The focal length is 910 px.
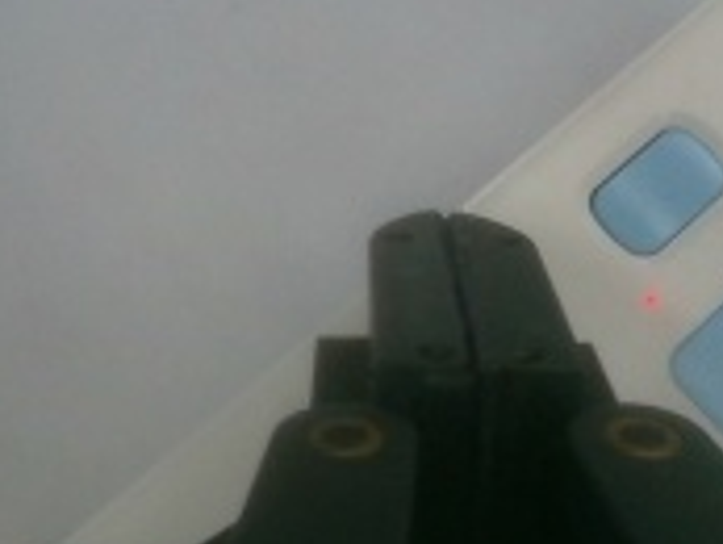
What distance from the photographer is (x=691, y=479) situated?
67mm

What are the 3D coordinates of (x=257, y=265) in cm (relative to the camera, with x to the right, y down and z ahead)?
(-1.7, -0.1, 14.4)

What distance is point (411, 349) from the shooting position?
8.1 cm

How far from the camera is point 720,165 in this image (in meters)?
0.119

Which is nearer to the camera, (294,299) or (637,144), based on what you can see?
(637,144)

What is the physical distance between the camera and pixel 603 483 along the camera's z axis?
0.221ft

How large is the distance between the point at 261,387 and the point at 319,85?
7.0 centimetres

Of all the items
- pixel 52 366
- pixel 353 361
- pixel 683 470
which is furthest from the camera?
pixel 52 366

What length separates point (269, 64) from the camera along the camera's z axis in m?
0.153

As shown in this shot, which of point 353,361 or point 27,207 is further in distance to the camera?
point 27,207

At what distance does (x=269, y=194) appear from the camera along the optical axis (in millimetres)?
147

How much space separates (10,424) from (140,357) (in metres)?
0.022

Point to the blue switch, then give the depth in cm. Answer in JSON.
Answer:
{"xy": [658, 186], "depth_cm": 11.8}

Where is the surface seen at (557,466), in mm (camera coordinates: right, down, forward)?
(16, 16, 76)

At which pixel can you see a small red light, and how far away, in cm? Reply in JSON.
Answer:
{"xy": [649, 299], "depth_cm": 11.4}

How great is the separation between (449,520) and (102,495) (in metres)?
0.073

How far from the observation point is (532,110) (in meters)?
0.150

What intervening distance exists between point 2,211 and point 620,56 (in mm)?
106

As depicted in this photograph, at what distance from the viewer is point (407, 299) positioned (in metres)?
0.088
